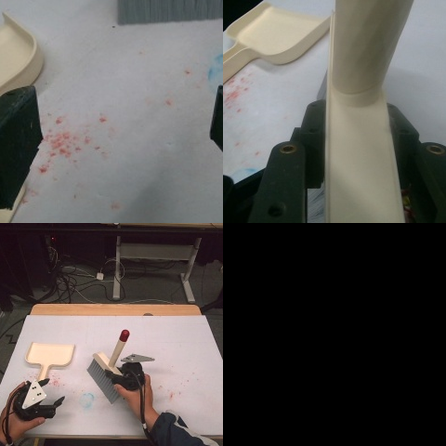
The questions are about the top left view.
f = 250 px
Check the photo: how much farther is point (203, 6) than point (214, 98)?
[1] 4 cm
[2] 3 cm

1

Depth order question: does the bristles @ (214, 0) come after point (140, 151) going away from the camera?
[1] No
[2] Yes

2

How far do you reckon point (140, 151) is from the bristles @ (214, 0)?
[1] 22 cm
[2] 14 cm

2

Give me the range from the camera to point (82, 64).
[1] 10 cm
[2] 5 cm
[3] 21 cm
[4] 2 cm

3

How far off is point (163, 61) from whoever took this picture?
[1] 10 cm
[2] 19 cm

2

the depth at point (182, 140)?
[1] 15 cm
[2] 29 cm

1

